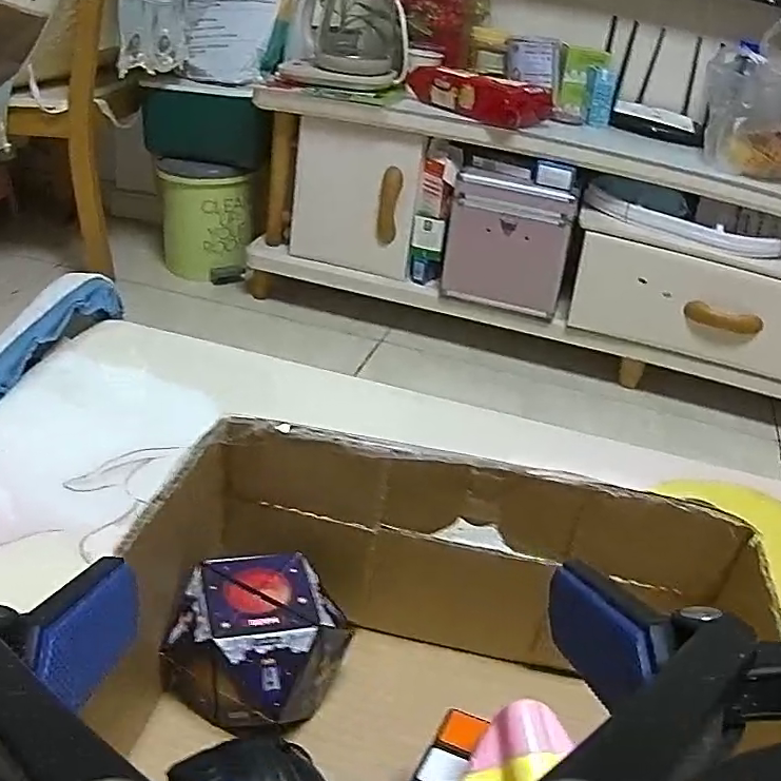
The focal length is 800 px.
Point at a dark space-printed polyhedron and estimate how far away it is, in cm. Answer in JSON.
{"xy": [254, 643], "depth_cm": 25.4}
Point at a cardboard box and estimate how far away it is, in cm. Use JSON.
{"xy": [665, 559], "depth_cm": 26.3}
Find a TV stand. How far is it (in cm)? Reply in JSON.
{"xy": [707, 316], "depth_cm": 120.5}
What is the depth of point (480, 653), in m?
0.315
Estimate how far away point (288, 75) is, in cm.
135.4
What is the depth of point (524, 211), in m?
1.246
